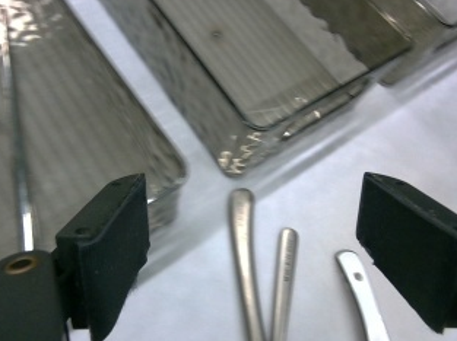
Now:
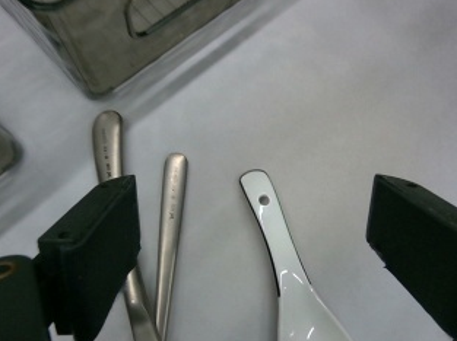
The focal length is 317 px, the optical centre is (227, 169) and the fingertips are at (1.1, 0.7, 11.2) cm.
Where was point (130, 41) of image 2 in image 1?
[276, 142]
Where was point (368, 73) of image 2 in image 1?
[433, 185]
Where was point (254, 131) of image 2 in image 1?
[347, 219]
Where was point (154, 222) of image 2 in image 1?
[270, 281]
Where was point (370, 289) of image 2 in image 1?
out of view
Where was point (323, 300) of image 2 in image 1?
out of view
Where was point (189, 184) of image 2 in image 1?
[298, 254]
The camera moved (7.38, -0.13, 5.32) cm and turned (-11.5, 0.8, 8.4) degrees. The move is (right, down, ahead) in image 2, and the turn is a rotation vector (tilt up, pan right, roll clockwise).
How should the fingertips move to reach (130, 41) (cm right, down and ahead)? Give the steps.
Same point in image 1: (276, 142)
Lens distortion: small
Corrected for the turn = (276, 142) rotated by (11.5, -0.8, -8.4) degrees = (264, 69)
Disparity in x = 264 - 130 = 134 px
Pixels from centre = 264 - 227 = 37 px
Depth = (focal length * move right - pixels from centre * move ahead) / disparity = (317 * 7.38 - 37 * 5.32) / 134 = (2339.46 - 196.84) / 134 = 2142.62 / 134 = 16.0 cm
Right of the camera = (x - centre x) * depth / focal length = (130 - 227) * 16.0 / 317 = -4.9 cm
Down from the camera = (y - centre y) * depth / focal length = (41 - 169) * 16.0 / 317 = -6.5 cm
Offset = (right, down, depth) - fingertips = (-4.9, -6.5, 16.0) - (1.1, 0.7, 11.2) = (-6.0, -7.2, 4.8) cm
If I closed now, would that point be between the fingertips? no
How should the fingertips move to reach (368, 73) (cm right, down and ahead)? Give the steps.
Same point in image 1: (433, 185)
Lens distortion: small
Corrected for the turn = (433, 185) rotated by (11.5, -0.8, -8.4) degrees = (426, 91)
Disparity in x = 426 - 368 = 58 px
Pixels from centre = 426 - 227 = 199 px
Depth = (focal length * move right - pixels from centre * move ahead) / disparity = (317 * 7.38 - 199 * 5.32) / 58 = (2339.46 - 1058.68) / 58 = 1280.78 / 58 = 22.1 cm
Right of the camera = (x - centre x) * depth / focal length = (368 - 227) * 22.1 / 317 = 9.8 cm
Down from the camera = (y - centre y) * depth / focal length = (73 - 169) * 22.1 / 317 = -6.7 cm
Offset = (right, down, depth) - fingertips = (9.8, -6.7, 22.1) - (1.1, 0.7, 11.2) = (8.7, -7.4, 10.9) cm
If I closed now, would that point be between the fingertips? no
